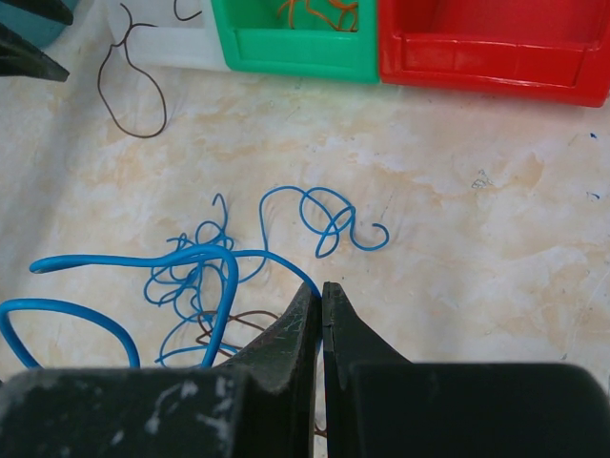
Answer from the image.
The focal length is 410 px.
Which is at less depth: the point at [10, 179] or the point at [535, 28]? Answer: point at [535, 28]
How far into the scene is the point at [377, 305], counting from the camera? In metres, please. Leave out the unit. Answer: 0.241
Tell me how far into the scene the point at [502, 211] sits, measured from the camera. In metres, please. Leave out the unit. Answer: 0.223
what is distance of the point at [355, 96] to the camera
In metres, please. Leave out the unit. Answer: 0.287
How far into the scene is the point at [71, 328], counting from the camera? In metres, please. Leave out the unit. Answer: 0.353
